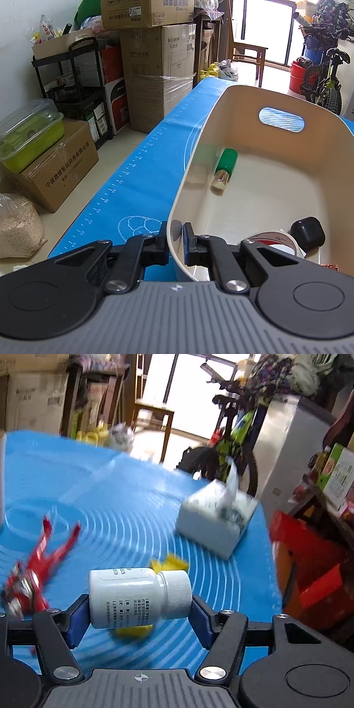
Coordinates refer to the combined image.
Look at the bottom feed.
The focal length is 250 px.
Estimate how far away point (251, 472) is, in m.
1.22
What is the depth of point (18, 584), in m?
0.20
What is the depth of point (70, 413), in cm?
115.3
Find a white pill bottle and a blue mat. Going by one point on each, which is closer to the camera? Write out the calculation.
White pill bottle: pixel (138, 597), depth ≈ 12.3 cm
Blue mat: pixel (129, 523), depth ≈ 34.7 cm
Depths: 12.3 < 34.7
Closer to the camera: white pill bottle
